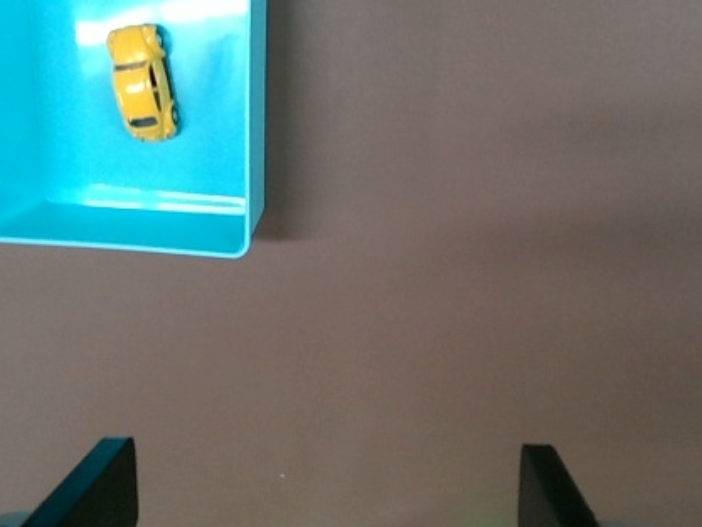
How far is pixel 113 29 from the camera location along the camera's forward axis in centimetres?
60.0

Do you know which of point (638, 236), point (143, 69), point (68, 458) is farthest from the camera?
point (68, 458)

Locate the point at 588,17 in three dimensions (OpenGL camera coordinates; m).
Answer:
(0.210, 0.217, -0.559)

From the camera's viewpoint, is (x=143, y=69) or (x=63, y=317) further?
(x=63, y=317)

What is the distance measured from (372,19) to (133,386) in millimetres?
453

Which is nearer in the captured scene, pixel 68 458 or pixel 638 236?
pixel 638 236

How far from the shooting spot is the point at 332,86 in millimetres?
597

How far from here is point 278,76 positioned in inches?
23.57

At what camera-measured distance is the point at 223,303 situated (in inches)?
26.52

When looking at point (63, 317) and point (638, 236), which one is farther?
point (63, 317)

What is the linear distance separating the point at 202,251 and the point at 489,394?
32.9 centimetres

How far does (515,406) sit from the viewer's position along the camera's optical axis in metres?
0.682

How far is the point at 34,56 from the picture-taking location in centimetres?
61.3

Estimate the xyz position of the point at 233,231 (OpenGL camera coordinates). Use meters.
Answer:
(-0.108, 0.030, -0.602)

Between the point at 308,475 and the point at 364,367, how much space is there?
14.6 cm

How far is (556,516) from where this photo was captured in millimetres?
121

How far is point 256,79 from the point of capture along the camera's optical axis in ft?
1.789

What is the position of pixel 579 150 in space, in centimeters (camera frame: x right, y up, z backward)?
(21.3, 10.5, -59.6)

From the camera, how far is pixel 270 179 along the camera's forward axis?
2.063 ft

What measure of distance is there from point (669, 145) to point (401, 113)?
24.9 cm

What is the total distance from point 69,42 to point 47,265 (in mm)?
224

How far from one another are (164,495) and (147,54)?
0.483 m

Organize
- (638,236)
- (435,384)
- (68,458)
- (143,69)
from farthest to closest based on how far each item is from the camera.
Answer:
(68,458) → (435,384) → (638,236) → (143,69)
